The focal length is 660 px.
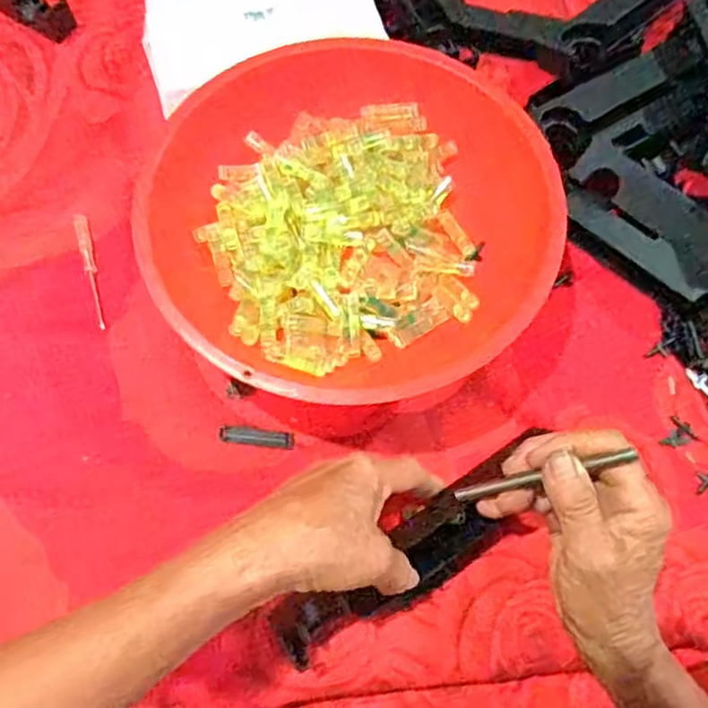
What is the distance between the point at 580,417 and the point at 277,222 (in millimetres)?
232

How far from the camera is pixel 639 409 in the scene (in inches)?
16.94

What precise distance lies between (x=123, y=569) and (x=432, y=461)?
0.636 ft

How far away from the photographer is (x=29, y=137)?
19.52 inches

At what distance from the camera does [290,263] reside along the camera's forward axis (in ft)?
1.396

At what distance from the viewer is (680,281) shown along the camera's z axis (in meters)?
0.440

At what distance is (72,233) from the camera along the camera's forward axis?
45.9cm

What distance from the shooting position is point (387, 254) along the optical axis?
0.447 m

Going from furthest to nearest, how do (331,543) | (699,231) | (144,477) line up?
1. (699,231)
2. (144,477)
3. (331,543)

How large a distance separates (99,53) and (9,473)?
1.101 feet

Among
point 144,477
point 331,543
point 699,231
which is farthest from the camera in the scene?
point 699,231

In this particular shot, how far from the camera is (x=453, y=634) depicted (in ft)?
1.224

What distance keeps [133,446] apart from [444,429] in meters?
0.195

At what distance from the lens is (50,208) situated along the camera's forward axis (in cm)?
46.8

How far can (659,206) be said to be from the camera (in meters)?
0.450

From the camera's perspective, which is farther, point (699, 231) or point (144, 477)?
point (699, 231)

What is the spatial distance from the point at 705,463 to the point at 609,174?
0.662 ft

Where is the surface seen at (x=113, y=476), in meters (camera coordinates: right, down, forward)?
(-0.144, 0.073, 0.396)

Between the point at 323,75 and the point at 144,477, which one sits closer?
the point at 144,477

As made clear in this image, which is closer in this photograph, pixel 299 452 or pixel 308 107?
pixel 299 452

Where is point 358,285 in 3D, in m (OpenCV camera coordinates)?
(0.003, -0.045, 0.435)

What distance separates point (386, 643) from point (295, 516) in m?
0.129

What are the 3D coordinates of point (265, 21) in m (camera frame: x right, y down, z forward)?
(-0.060, -0.227, 0.450)
